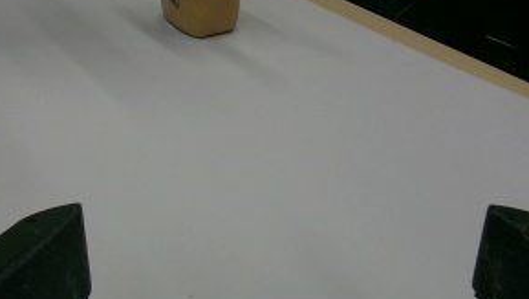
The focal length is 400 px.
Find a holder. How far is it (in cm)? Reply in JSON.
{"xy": [200, 0], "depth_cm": 36.5}
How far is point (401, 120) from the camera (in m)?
0.319
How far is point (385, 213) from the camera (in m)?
0.243
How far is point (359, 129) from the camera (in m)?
0.304
